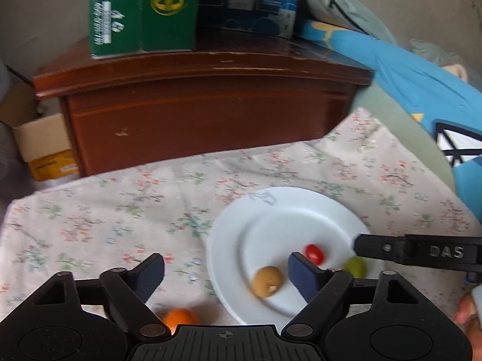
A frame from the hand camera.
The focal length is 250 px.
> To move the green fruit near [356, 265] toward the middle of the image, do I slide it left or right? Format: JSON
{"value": "left"}
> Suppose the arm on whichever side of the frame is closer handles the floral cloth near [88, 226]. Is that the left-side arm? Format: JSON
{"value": "yes"}
